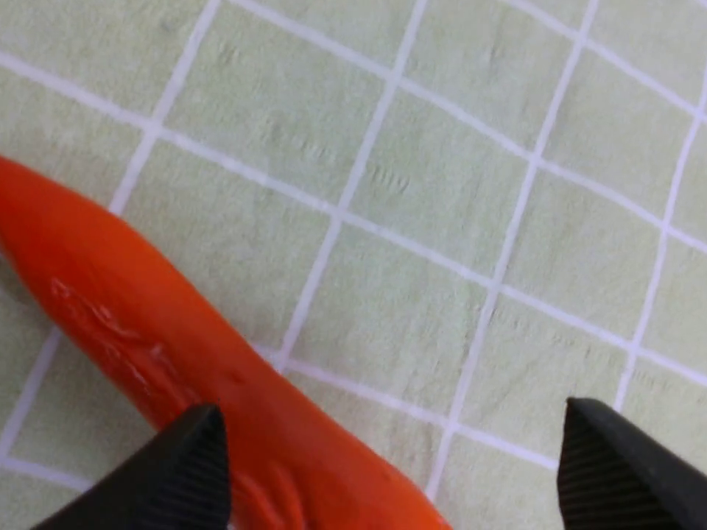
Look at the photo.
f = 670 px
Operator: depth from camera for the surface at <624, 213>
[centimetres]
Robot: approximately 19.4 cm
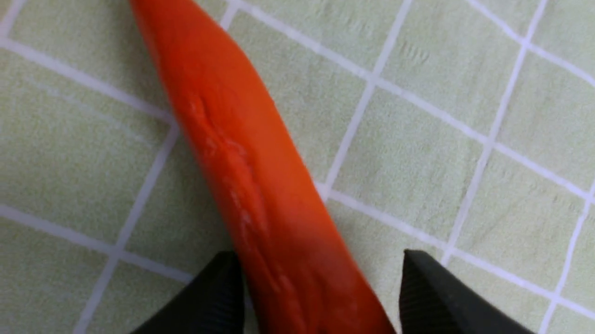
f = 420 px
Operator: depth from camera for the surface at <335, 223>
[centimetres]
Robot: approximately 13.0 cm
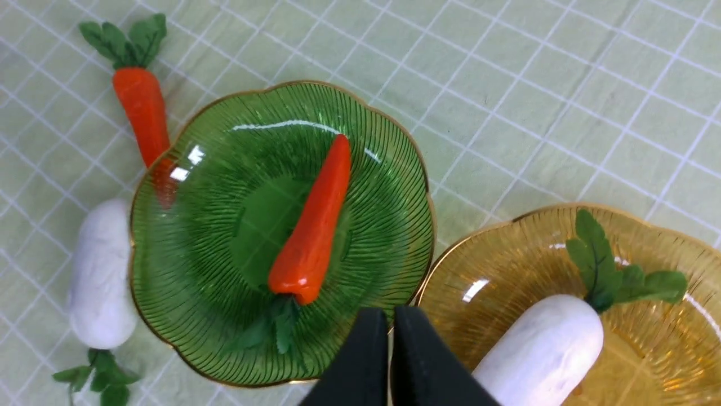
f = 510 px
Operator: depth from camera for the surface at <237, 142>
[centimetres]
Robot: approximately 44.3 cm
